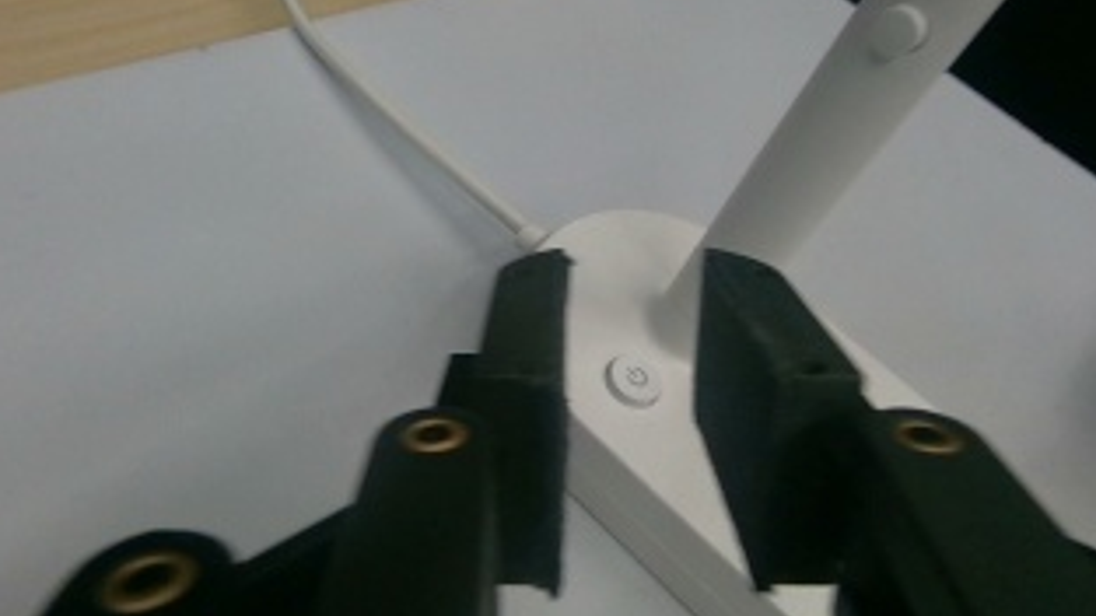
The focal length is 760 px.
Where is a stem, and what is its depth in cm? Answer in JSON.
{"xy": [821, 145], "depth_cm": 16.5}
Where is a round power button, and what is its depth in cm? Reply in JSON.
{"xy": [632, 379], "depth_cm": 20.8}
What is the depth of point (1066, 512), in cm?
27.6
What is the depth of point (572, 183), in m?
0.304
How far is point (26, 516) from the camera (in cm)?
17.1
